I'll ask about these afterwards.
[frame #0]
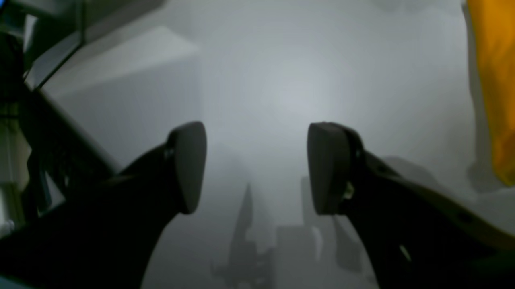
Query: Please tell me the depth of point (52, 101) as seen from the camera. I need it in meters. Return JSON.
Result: {"result_m": 0.509}
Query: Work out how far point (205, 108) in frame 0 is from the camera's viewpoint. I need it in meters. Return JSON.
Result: {"result_m": 0.296}
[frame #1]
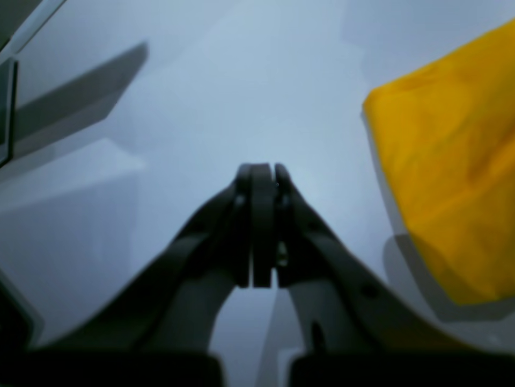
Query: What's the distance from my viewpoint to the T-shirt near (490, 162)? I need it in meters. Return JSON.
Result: {"result_m": 0.173}
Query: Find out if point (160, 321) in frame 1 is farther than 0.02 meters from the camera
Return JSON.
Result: {"result": true}
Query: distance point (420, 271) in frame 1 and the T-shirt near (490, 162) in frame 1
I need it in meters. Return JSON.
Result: {"result_m": 0.080}
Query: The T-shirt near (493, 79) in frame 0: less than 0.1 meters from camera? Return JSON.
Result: {"result": false}
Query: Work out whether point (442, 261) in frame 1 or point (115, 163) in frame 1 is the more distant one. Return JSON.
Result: {"result": "point (115, 163) in frame 1"}
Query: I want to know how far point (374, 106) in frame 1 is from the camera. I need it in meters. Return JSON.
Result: {"result_m": 0.212}
